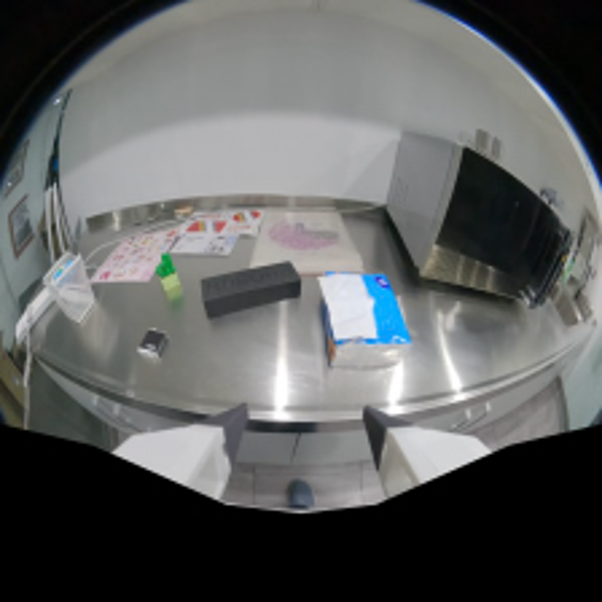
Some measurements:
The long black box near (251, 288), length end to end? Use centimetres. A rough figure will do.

About 16 centimetres

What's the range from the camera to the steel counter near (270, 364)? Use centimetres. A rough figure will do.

About 30 centimetres

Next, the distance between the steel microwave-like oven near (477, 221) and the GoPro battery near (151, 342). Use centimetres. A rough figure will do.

About 69 centimetres

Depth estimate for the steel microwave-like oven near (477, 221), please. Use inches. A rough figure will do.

About 16 inches

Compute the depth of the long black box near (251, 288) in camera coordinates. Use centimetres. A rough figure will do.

About 35 centimetres

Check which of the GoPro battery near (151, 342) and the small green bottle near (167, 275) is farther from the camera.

The small green bottle

